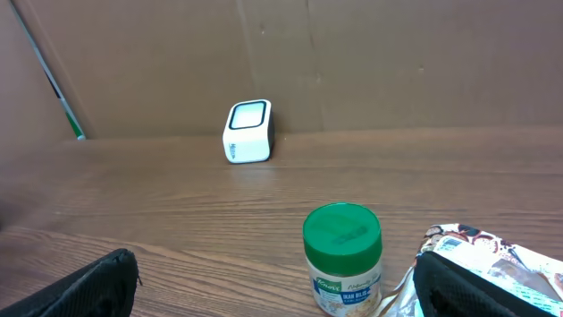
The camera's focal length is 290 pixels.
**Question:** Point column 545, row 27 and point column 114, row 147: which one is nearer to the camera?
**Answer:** Point column 545, row 27 is the nearer one.

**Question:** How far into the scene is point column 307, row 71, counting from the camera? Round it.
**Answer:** Estimated at 23 in.

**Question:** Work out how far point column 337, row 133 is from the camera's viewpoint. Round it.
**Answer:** Point column 337, row 133 sits about 24 in away.

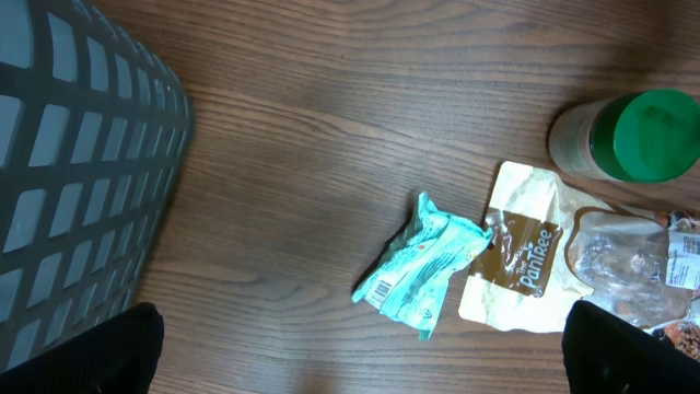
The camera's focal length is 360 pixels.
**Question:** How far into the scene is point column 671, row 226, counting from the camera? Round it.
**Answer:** Estimated at 12 in.

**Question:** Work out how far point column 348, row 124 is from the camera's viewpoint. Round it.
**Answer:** Point column 348, row 124 sits about 13 in away.

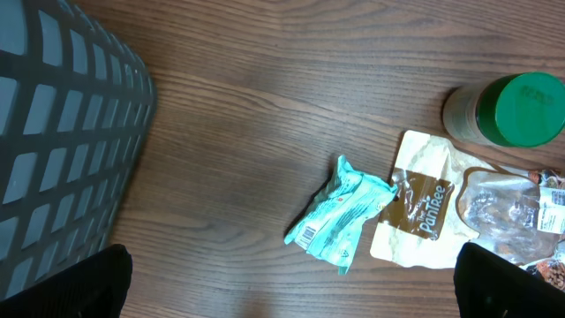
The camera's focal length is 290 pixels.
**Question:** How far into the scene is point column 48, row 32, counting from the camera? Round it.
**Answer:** Estimated at 5 in.

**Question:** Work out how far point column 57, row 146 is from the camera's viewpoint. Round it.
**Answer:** Point column 57, row 146 sits about 6 in away.

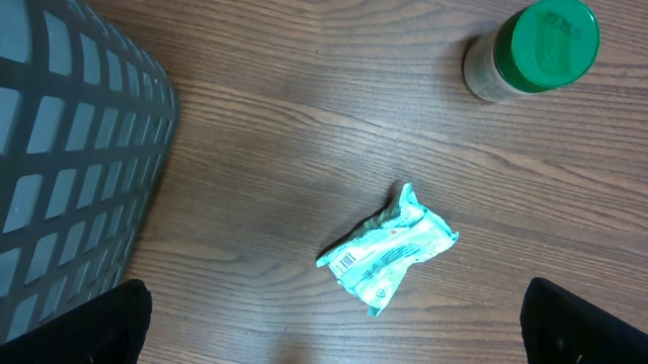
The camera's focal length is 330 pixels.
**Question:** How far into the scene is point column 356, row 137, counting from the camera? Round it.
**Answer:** Estimated at 13 in.

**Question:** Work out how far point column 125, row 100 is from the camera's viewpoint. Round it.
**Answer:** Point column 125, row 100 sits about 8 in away.

